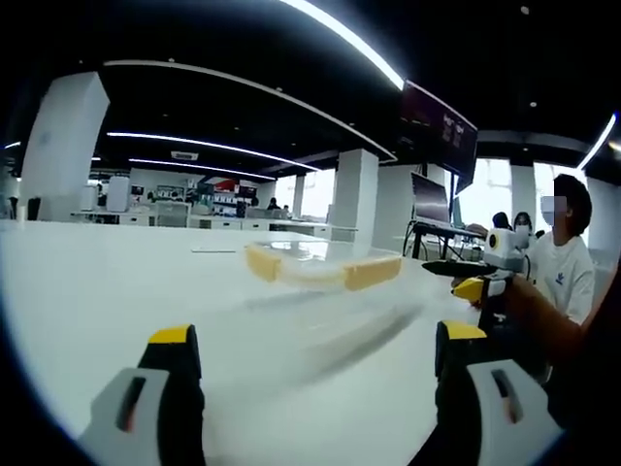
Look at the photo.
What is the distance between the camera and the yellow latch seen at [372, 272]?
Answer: 0.20m.
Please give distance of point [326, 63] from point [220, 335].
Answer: 2.81m.
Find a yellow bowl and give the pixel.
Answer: Can't see any yellow bowl.
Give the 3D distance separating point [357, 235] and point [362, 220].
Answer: 0.34m.
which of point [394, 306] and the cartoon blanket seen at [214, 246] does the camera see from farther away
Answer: Not visible.
